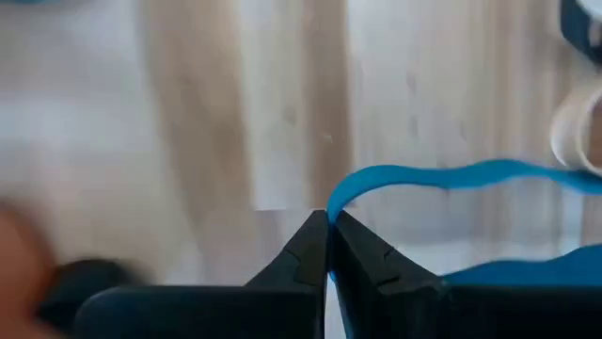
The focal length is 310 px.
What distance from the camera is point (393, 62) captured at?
0.117 meters

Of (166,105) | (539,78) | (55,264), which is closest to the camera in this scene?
(539,78)

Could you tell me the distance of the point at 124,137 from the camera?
0.451ft

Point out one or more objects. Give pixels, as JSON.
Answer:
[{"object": "blue rubber band", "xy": [442, 177]}]

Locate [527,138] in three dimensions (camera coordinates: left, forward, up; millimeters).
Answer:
(-86, 116, 13)

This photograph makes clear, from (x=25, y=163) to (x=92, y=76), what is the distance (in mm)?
57

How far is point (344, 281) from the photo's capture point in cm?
8.2

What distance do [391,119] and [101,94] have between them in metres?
0.127

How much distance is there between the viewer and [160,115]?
13.3cm

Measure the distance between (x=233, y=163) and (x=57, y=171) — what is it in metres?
0.089

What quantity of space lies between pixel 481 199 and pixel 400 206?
32 millimetres

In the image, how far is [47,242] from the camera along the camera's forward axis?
153 mm

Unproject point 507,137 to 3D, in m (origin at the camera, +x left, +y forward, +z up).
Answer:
(-0.079, 0.117, 0.014)

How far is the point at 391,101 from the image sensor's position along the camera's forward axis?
0.394ft

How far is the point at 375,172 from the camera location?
12.6cm

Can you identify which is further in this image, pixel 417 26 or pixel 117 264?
pixel 117 264

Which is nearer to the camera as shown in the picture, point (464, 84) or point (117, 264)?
point (464, 84)

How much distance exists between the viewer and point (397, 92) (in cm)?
11.9
